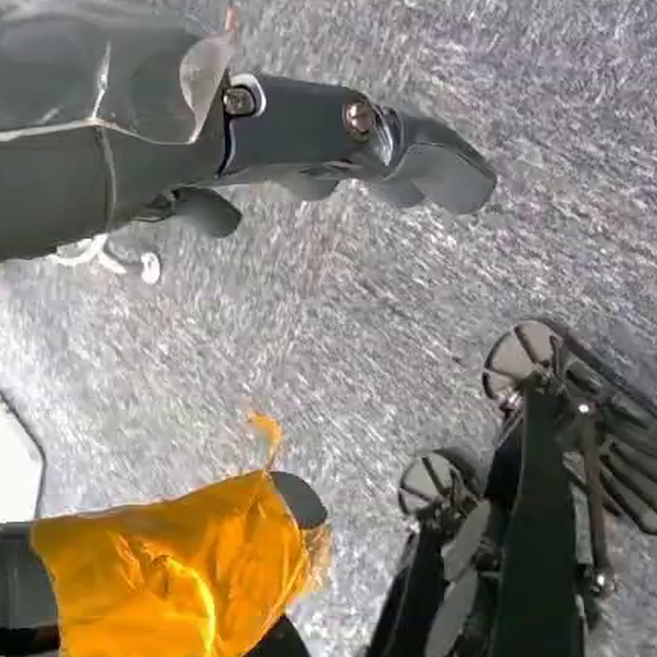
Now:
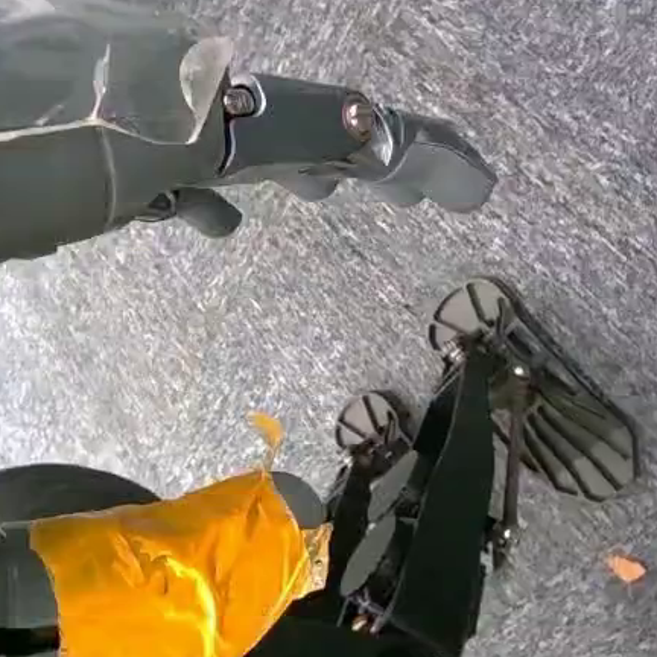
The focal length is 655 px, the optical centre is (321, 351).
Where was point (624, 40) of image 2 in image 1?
[638, 65]
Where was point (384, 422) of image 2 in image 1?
[447, 482]
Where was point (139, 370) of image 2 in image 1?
[191, 460]
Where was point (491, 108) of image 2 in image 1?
[514, 151]
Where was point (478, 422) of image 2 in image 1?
[550, 462]
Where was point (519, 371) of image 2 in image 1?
[584, 409]
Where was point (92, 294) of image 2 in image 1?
[138, 389]
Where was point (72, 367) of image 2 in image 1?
[125, 465]
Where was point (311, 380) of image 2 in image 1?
[366, 448]
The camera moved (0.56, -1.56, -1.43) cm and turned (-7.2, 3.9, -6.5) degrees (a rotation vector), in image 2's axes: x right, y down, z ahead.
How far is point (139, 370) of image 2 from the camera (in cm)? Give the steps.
Same point in image 1: (191, 460)
Lens distortion: small
Corrected for the turn = (191, 460) rotated by (7.2, -3.9, 6.5) degrees = (139, 360)
Shift in y = 360 - 370 = -10 px
Pixels from centre = 360 - 351 = 9 px
Depth = (focal length × move down - pixels from centre × move ahead) / shift = (655 × (-1.56) - 9 × (-1.43)) / (-10) = (-1021.8 - (-12.87)) / (-10) = -1008.93 / (-10) = 100.9 cm
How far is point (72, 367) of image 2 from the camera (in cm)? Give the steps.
Same point in image 1: (125, 465)
Lens distortion: small
Corrected for the turn = (125, 465) rotated by (7.2, -3.9, 6.5) degrees = (71, 358)
Shift in y = 358 - 367 = -9 px, too small to triangulate
Depth ≈ 112.1 cm
